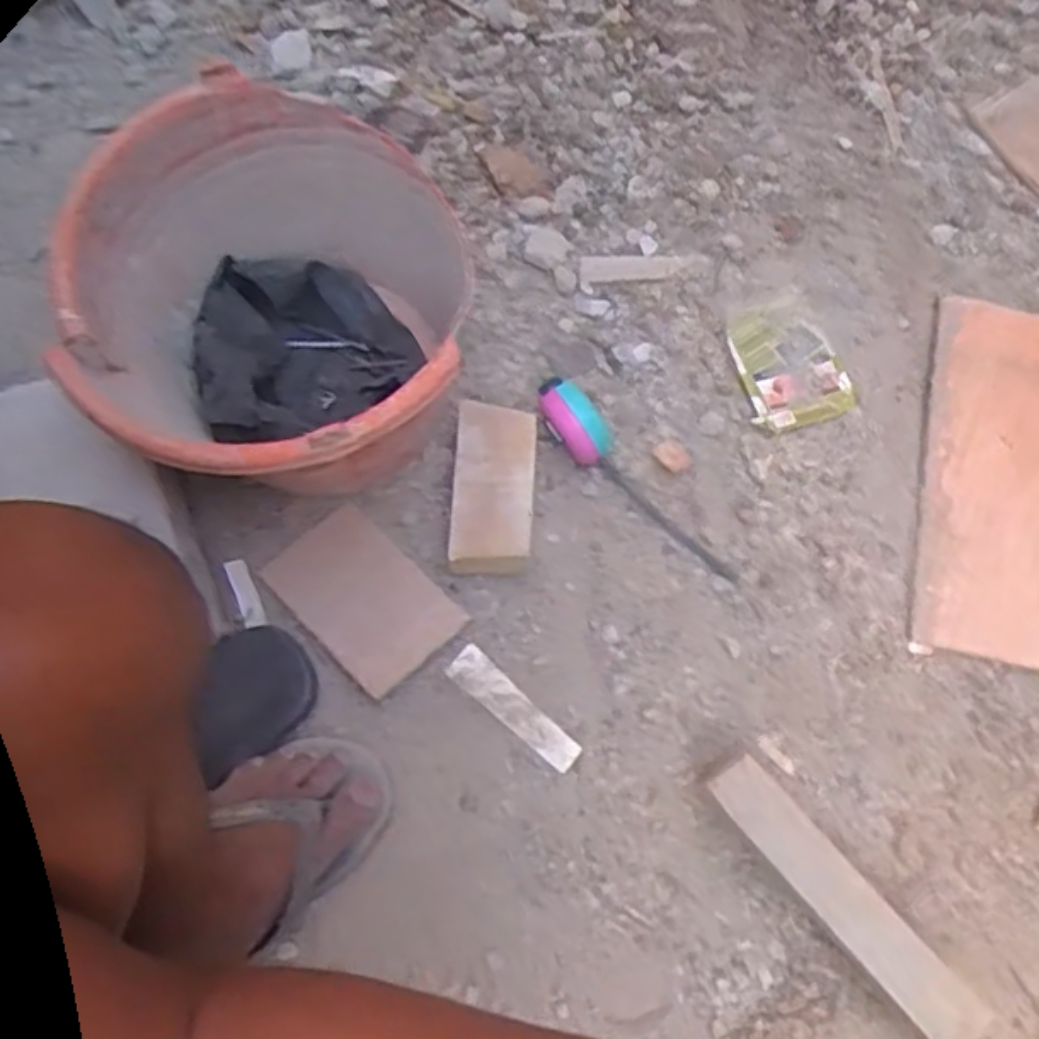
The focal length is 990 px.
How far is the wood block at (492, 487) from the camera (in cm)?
75.1
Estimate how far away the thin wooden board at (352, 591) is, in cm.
74.1
